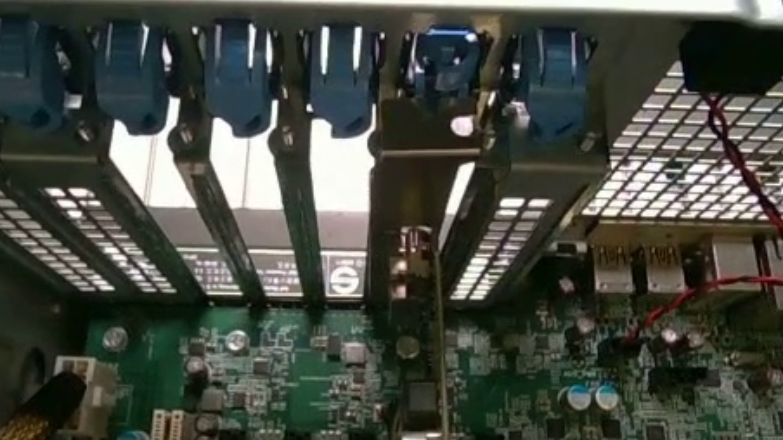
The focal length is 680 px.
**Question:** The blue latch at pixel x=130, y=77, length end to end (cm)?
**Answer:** Around 2.1 cm long.

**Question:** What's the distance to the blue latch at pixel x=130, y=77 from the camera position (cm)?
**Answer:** Close to 12.6 cm.

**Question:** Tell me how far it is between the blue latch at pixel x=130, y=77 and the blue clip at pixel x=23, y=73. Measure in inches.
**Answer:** Approximately 0.8 in.

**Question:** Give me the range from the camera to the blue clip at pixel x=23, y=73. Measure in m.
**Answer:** I'd say 0.125 m.

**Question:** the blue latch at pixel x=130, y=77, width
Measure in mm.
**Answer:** Approximately 12 mm.

